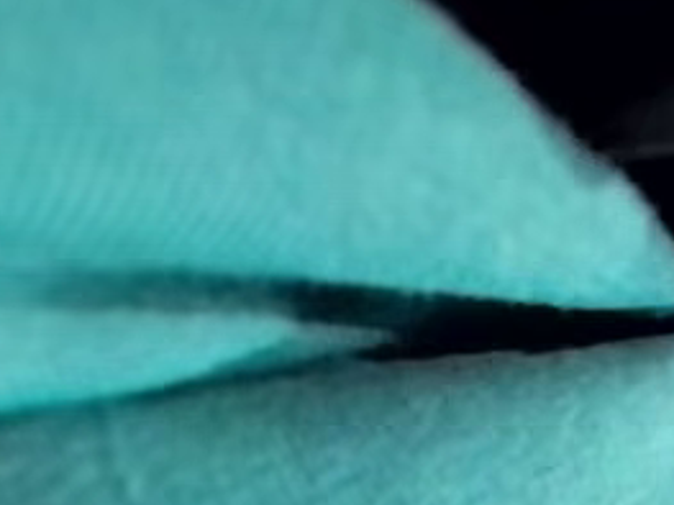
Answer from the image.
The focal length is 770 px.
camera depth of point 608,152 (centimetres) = 6.6
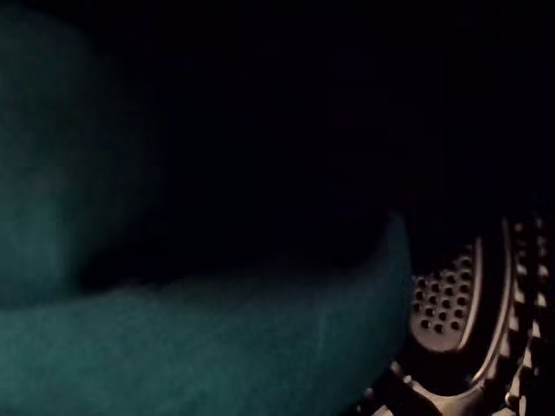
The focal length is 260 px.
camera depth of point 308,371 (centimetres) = 6.2
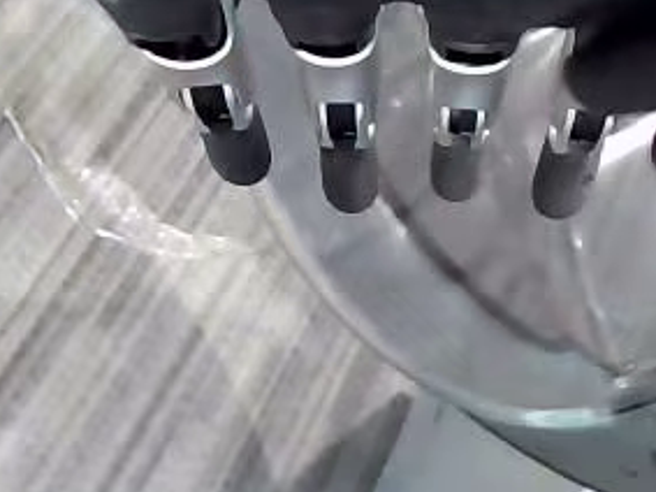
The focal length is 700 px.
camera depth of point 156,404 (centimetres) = 60.6
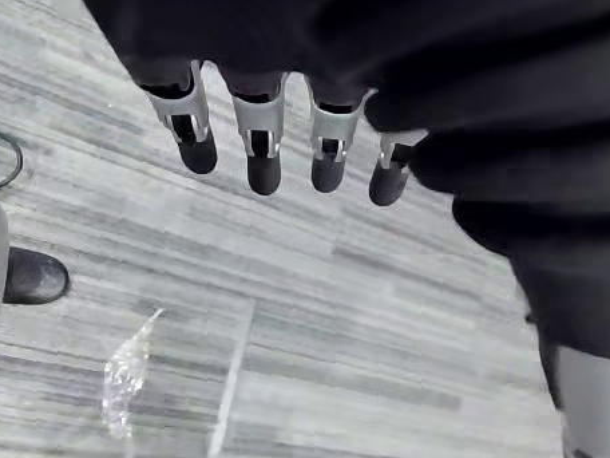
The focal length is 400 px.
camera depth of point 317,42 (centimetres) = 7.2
